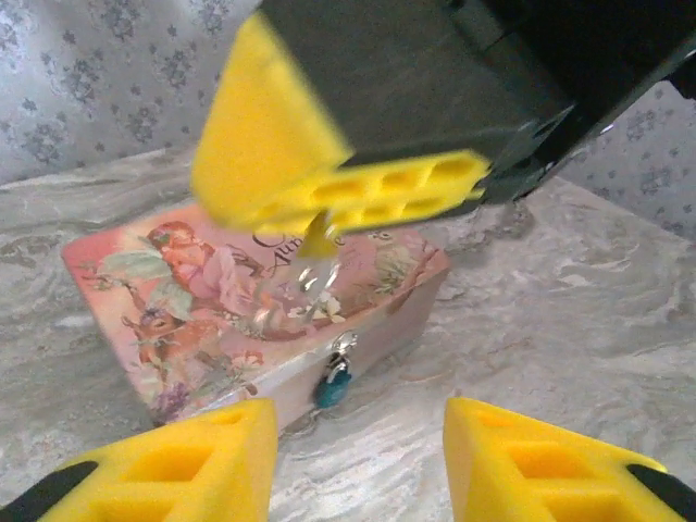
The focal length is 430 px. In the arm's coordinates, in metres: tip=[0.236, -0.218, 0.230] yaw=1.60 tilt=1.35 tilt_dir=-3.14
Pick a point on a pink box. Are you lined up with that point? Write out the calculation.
Pink box: at (165, 282)
Spot straight below the gripper: below the image
Offset right in the image ≈ -0.116 m
Offset up in the image ≈ 0.165 m
Image right, in the arm's axes = (cos(yaw), sin(yaw)) = (cos(1.60), sin(1.60)) = (-0.029, 1.000)
Image up, in the arm's axes = (-sin(yaw), cos(yaw)) = (-1.000, -0.029)
Move = offset right × image right + offset up × image up = -0.116 × (-0.029, 1.000) + 0.165 × (-1.000, -0.029) = (-0.162, -0.121) m
Target = tip + move = (0.236, -0.218) + (-0.162, -0.121) = (0.074, -0.339) m
Distance to move = √((-0.162)² + (-0.121)²) = 0.202 m
Lined up (within 0.02 m)? 0.202 ≥ 0.02, so no
